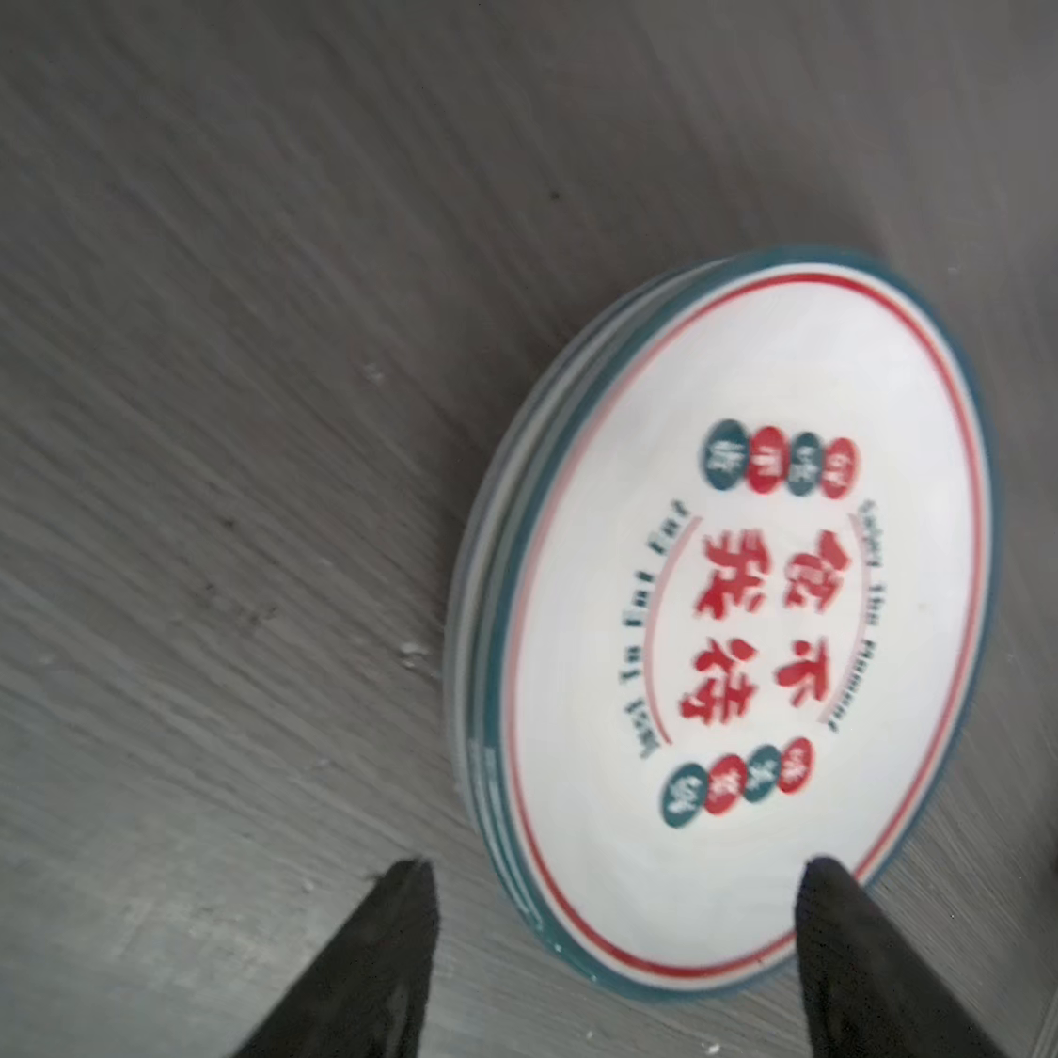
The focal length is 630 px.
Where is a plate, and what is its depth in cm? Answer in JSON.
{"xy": [734, 617], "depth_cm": 19.2}
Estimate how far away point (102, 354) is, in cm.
11.9
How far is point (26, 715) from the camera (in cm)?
12.2
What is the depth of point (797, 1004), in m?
0.283
